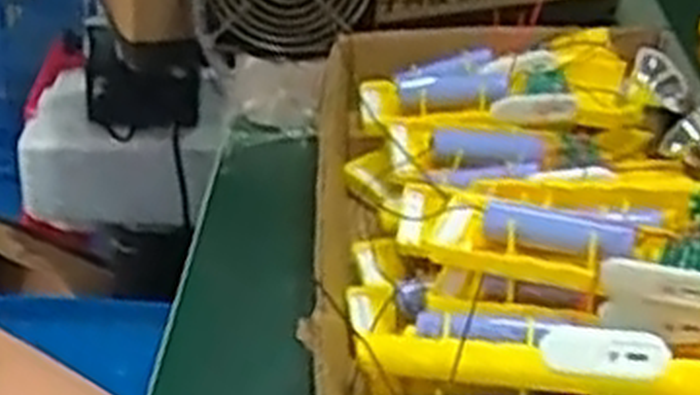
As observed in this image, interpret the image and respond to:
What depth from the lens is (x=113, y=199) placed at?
3.862ft

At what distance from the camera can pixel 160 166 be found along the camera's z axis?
1.15 m

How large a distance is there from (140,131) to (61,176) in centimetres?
10.4

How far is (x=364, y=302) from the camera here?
62.7 centimetres

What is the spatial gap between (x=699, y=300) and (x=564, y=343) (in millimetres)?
57

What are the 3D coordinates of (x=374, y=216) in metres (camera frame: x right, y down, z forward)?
(0.014, 0.011, 0.693)

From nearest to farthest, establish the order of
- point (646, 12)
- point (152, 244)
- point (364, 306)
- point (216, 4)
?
1. point (364, 306)
2. point (216, 4)
3. point (646, 12)
4. point (152, 244)

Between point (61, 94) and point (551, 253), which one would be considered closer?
point (551, 253)

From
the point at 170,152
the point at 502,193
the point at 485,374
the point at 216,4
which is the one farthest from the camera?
the point at 170,152

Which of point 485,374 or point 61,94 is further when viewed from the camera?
point 61,94

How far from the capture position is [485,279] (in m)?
0.55

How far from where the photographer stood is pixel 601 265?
0.51 m

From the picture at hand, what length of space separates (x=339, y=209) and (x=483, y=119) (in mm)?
100

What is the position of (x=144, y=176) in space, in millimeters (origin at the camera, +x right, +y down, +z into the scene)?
(-199, -21, 1152)

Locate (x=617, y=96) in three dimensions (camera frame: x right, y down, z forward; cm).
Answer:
(16.1, -6.1, 73.0)

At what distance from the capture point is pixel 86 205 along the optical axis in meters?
1.20

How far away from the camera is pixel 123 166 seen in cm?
116.5

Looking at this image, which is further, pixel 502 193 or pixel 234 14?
pixel 234 14

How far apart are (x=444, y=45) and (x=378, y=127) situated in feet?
0.35

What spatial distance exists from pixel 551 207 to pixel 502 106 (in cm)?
17.0

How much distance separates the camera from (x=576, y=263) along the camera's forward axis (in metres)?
0.52

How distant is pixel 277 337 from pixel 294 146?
199 millimetres

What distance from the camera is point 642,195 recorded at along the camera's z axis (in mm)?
558
